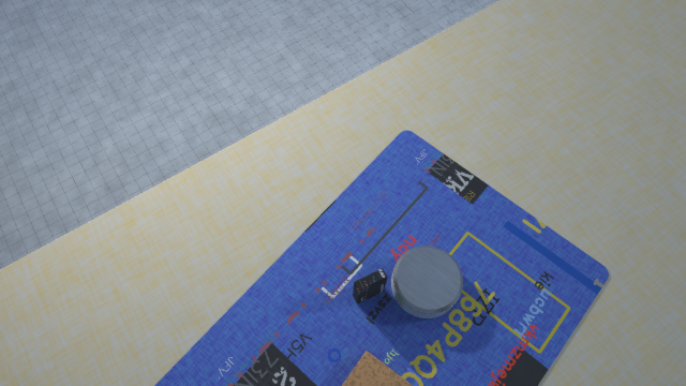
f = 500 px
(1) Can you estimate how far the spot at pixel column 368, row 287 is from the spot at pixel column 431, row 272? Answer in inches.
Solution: around 3 inches
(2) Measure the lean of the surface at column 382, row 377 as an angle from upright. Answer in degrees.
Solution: around 90 degrees
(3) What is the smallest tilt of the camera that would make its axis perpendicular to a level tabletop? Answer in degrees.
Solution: around 26 degrees
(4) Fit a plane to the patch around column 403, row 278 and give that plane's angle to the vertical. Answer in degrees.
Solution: around 90 degrees
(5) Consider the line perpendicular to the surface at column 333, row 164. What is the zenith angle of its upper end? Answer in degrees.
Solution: around 0 degrees
